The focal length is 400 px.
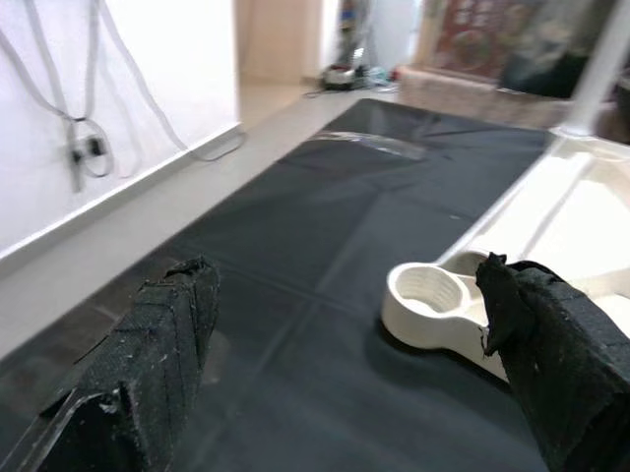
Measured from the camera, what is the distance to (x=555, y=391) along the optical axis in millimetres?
73

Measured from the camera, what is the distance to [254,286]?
0.321 meters

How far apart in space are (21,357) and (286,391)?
0.168m

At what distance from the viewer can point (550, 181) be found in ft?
1.499

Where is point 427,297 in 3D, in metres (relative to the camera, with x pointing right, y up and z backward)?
(0.083, -0.049, -0.295)

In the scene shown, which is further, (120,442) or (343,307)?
(343,307)

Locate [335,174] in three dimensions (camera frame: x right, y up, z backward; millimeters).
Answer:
(25, 69, -490)

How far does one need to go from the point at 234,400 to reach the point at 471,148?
0.503 meters

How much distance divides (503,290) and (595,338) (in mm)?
25

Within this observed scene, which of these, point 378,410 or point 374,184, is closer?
point 378,410

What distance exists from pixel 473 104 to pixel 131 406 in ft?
3.402

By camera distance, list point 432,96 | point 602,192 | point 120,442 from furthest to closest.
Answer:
point 432,96, point 602,192, point 120,442

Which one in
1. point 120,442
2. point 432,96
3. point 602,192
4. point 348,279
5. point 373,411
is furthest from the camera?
point 432,96

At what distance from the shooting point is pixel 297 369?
0.260m

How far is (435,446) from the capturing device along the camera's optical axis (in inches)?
8.80

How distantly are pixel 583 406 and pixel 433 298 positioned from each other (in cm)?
23.2

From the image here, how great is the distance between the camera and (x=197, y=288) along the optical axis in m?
0.086

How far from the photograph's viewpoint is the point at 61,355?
0.832ft

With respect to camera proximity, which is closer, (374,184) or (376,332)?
(376,332)

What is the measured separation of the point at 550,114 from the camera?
2.960 ft

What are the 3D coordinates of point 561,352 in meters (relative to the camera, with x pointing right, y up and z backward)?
(0.044, -0.022, -0.071)

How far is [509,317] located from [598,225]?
397 mm

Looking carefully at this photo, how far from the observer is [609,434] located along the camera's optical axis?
0.205 ft
